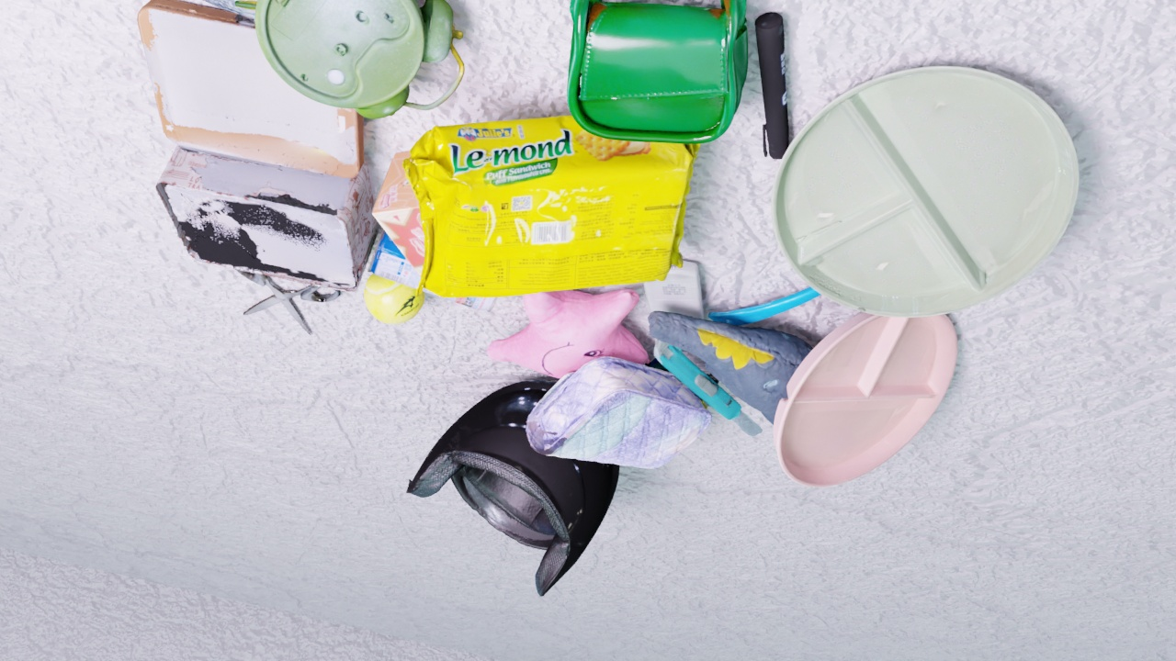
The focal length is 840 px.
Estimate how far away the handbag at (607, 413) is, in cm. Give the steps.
Edges: (539, 401), (708, 426)
Real size parallel to the image plane: about 19.5 cm
Apparent size = sqrt((708 - 539)^2 + (426 - 401)^2) = 171 px
Depth = focal length * real size / apparent size = 840 * 19.5 / 171 = 95.8 cm
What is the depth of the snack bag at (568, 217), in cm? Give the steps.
Edges: (404, 171), (697, 148)
Real size parallel to the image plane: about 24.5 cm
Apparent size = sqrt((697 - 404)^2 + (171 - 148)^2) = 294 px
Depth = focal length * real size / apparent size = 840 * 24.5 / 294 = 70.0 cm
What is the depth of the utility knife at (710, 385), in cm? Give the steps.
Edges: (655, 343), (760, 433)
Real size parallel to the image plane: about 15.9 cm
Apparent size = sqrt((760 - 655)^2 + (433 - 343)^2) = 138 px
Depth = focal length * real size / apparent size = 840 * 15.9 / 138 = 96.8 cm
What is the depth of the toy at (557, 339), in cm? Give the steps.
Edges: (487, 355), (630, 331)
Real size parallel to the image plane: about 16.0 cm
Apparent size = sqrt((630 - 487)^2 + (355 - 331)^2) = 145 px
Depth = focal length * real size / apparent size = 840 * 16.0 / 145 = 92.7 cm
